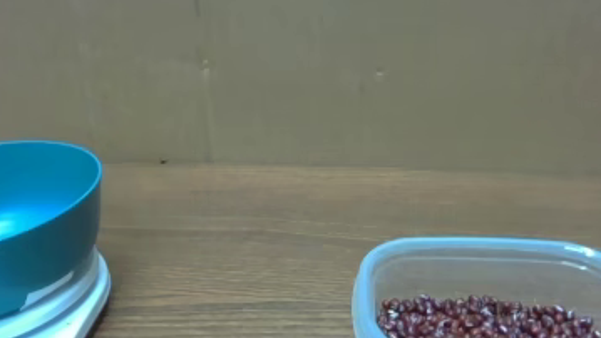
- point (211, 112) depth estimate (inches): 24
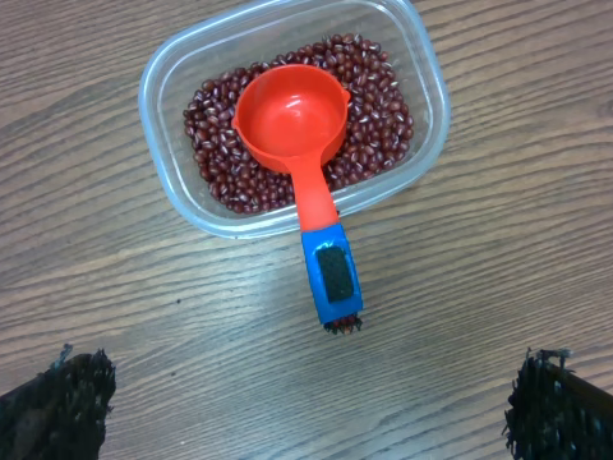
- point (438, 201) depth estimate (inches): 11
